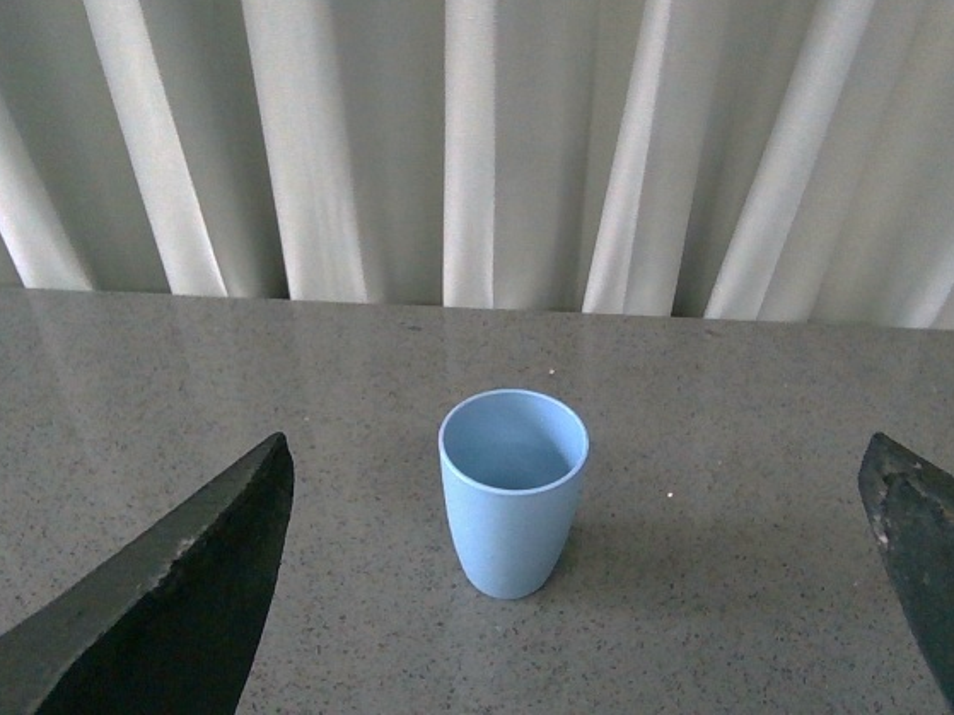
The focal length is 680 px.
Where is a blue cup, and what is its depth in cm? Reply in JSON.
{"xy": [511, 494], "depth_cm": 31.9}
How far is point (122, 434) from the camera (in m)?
0.499
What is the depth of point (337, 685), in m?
0.343
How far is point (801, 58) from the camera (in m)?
0.505
